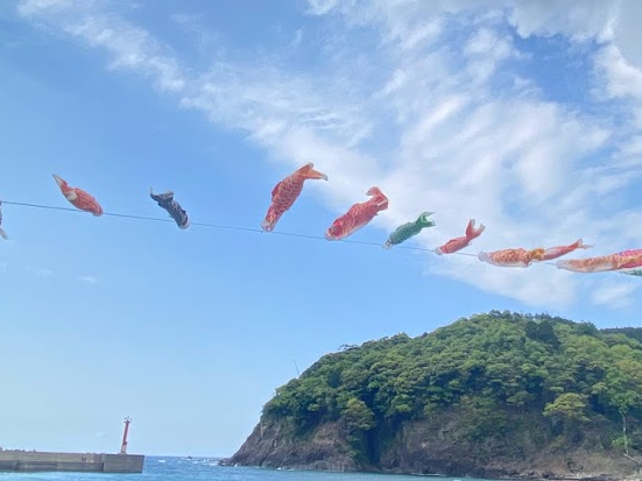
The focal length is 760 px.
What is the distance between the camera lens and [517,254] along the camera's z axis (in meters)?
11.4

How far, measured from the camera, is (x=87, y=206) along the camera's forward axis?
442 inches

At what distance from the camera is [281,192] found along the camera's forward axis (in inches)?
449

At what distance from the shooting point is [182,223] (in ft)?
36.7

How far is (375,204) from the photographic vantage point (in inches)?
446

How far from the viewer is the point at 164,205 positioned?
1127cm
